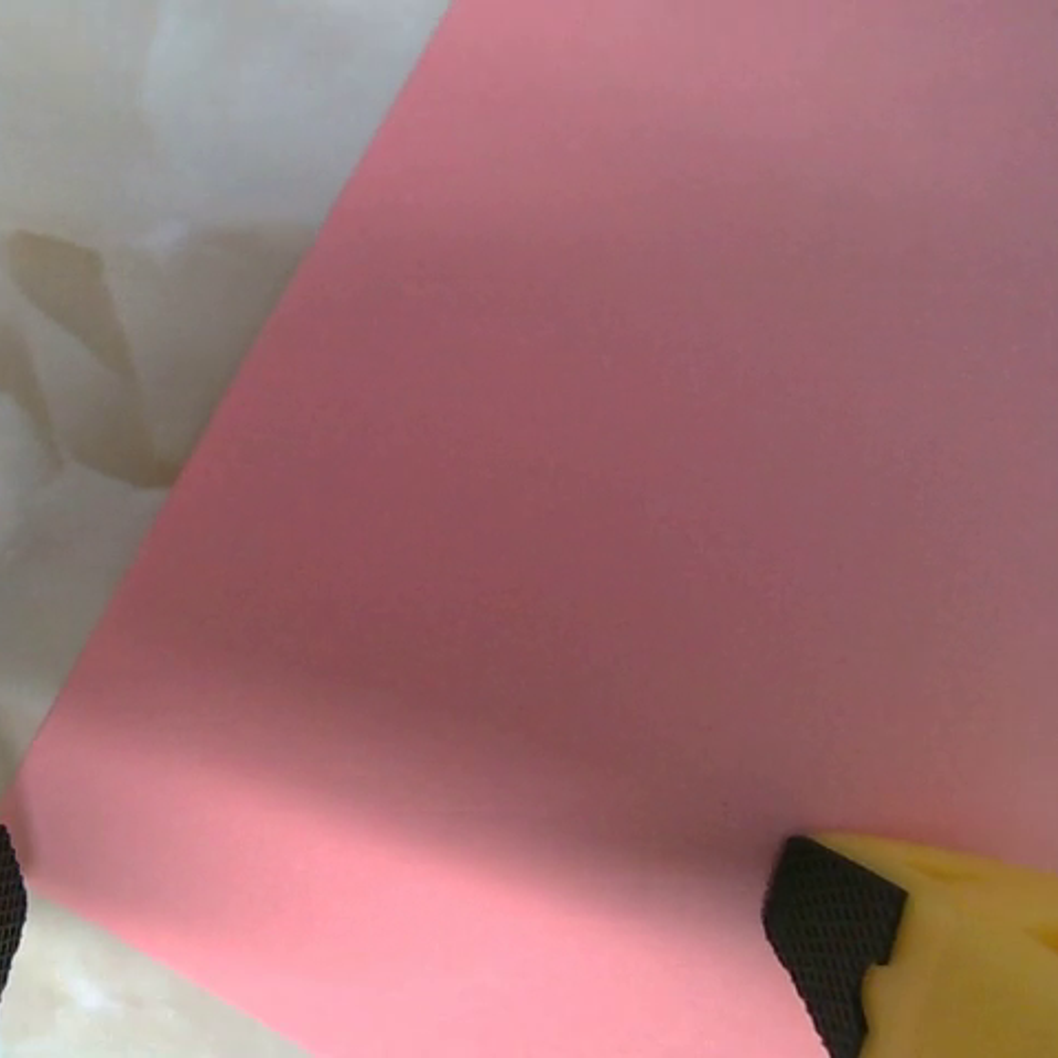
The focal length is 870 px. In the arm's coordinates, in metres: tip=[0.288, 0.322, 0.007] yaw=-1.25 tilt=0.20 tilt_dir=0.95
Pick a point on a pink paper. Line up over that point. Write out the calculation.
Pink paper: pixel (635, 519)
Spot straight below the gripper: (410, 861)
Error right in the image ~ 0.021 m
Error up in the image ~ 0.038 m
Image right, in the arm's axes = (cos(yaw), sin(yaw)) = (cos(-1.25), sin(-1.25)) = (0.315, -0.949)
Image up, in the arm's axes = (-sin(yaw), cos(yaw)) = (0.949, 0.315)
Move = error right * image right + error up * image up = 0.021 * (0.315, -0.949) + 0.038 * (0.949, 0.315) = (0.043, -0.008) m
Goal = tip + move = (0.288, 0.322) + (0.043, -0.008) = (0.331, 0.314) m
Distance to move = sqrt(0.043**2 + (-0.008)**2) = 0.044 m
Lined up already (within 0.02 m)? 0.044 >= 0.02, so no
